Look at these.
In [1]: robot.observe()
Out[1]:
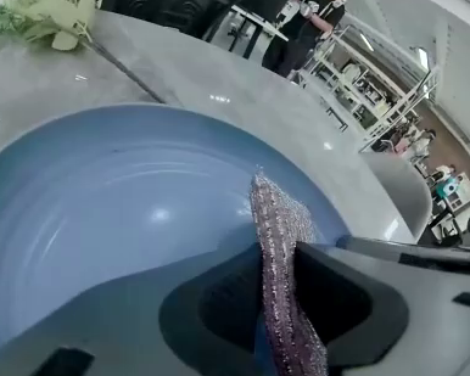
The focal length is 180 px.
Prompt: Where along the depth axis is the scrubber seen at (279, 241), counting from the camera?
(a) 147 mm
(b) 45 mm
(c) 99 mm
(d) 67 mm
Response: (c) 99 mm

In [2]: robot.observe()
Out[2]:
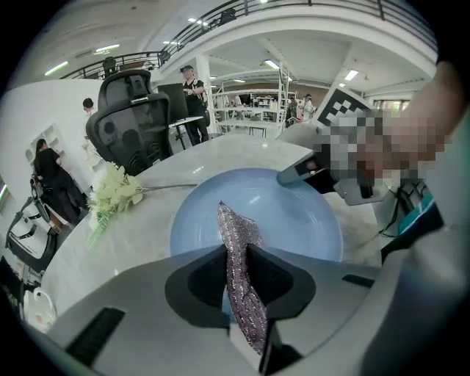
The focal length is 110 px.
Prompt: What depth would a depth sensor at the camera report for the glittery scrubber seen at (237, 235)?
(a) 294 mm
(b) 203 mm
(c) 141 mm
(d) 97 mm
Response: (d) 97 mm

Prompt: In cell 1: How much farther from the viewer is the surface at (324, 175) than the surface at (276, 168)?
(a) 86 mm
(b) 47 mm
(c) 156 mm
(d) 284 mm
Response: (a) 86 mm

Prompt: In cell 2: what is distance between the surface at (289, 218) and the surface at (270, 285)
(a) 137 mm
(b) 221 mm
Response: (a) 137 mm

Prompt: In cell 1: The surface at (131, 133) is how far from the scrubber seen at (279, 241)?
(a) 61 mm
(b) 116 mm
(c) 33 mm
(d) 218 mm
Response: (b) 116 mm

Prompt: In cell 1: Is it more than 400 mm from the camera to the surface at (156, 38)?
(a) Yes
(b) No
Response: (b) No

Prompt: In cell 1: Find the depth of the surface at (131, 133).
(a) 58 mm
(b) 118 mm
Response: (b) 118 mm

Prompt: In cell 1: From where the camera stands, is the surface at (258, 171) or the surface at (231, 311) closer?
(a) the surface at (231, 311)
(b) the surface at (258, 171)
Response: (a) the surface at (231, 311)

